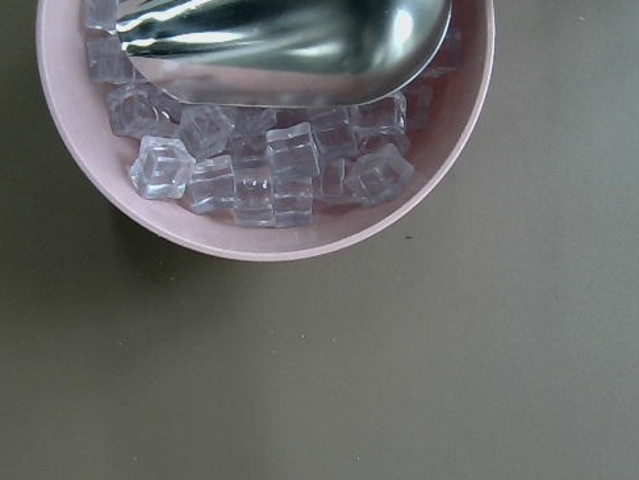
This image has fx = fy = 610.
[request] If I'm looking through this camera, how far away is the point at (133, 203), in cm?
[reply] 27.0 centimetres
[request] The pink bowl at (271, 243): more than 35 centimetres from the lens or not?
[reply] No
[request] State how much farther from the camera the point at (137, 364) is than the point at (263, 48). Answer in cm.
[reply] 9.4 centimetres
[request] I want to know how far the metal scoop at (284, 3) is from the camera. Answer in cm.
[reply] 25.8 centimetres
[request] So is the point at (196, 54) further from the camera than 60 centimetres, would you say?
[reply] No
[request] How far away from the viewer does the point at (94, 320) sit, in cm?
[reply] 35.9 centimetres
